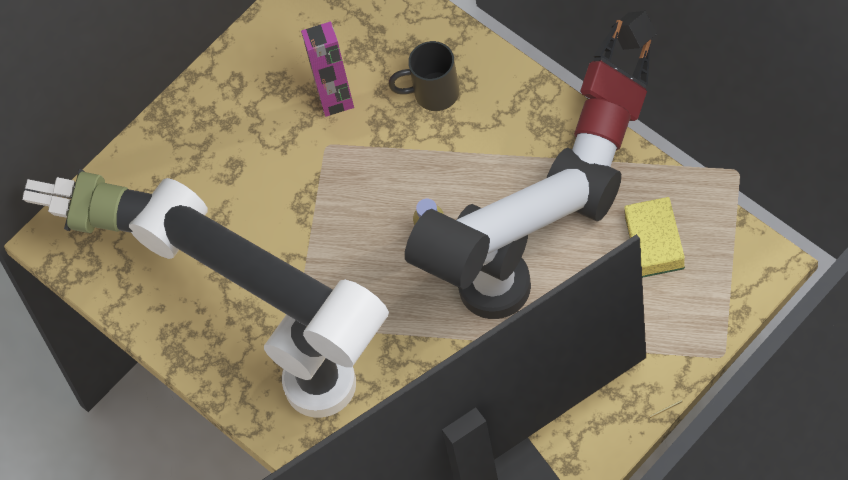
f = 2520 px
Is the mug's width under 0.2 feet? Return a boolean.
false
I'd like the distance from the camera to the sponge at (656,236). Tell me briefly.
Roughly 12.3 feet from the viewpoint.
